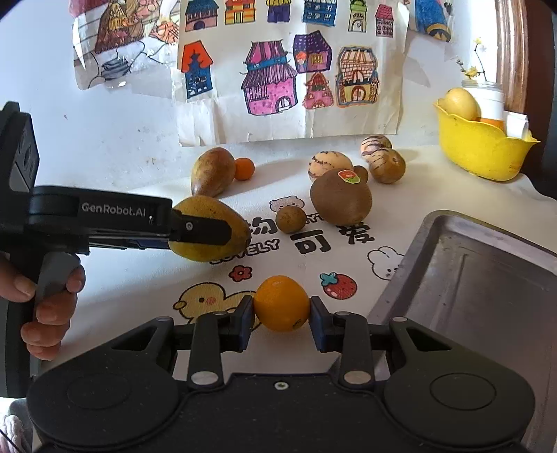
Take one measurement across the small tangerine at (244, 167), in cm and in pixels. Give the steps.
Physical size ≈ 3.2 cm
Endpoints: (244, 181), (245, 157)
Apparent size = √((245 - 244)² + (181 - 157)²) = 24 px
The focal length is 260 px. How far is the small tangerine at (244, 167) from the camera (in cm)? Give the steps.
Depth = focal length · physical size / apparent size = 260 · 3.2 / 24 = 34.7 cm
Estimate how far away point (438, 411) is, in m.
0.039
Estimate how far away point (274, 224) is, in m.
0.260
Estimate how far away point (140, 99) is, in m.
0.279
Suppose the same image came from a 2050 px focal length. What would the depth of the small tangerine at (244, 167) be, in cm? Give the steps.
Depth = focal length · physical size / apparent size = 2050 · 3.2 / 24 = 273.3 cm
